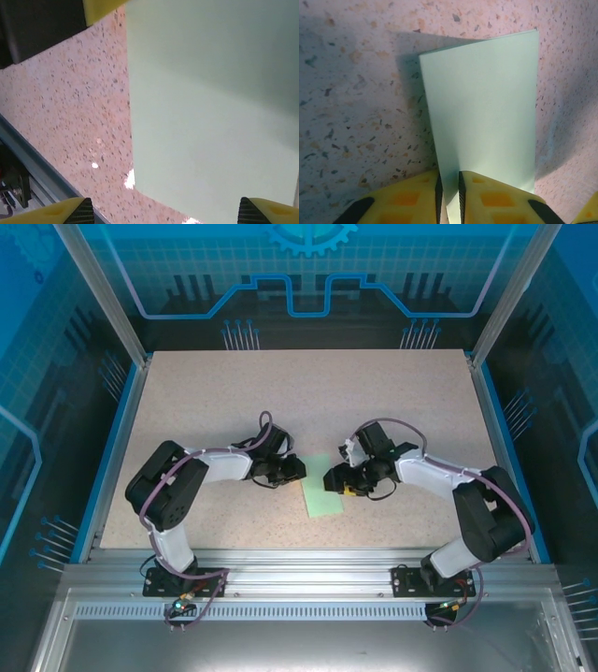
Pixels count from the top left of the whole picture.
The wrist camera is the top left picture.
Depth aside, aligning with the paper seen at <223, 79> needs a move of 3 centimeters to the right and 3 centimeters up.
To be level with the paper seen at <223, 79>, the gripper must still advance 5 centimeters.
